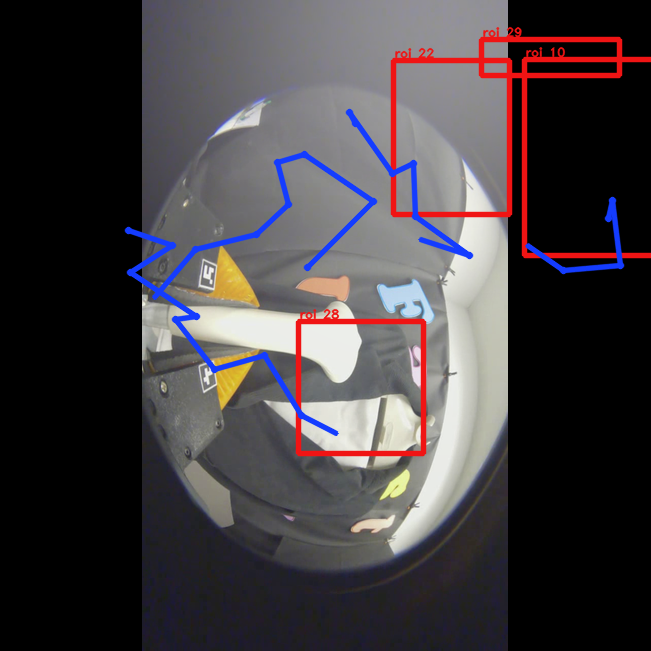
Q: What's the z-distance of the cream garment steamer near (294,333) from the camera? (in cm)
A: It's 13.0 centimeters away.
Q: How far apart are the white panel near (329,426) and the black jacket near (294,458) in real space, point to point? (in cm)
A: roughly 7.5 centimeters
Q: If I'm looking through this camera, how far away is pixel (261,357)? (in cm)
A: Depth: 21.5 centimeters.
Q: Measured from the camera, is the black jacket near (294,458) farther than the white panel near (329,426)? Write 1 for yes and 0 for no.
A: 0
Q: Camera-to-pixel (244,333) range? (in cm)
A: Depth: 10.7 centimeters.
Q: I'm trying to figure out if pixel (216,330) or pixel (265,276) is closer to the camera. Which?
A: Pixel (216,330) is nearer the lens.
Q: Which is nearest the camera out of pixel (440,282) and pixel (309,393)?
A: Pixel (309,393) is nearer the lens.
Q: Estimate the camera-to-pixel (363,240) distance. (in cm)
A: Pixel (363,240) sits about 68.6 centimeters away.
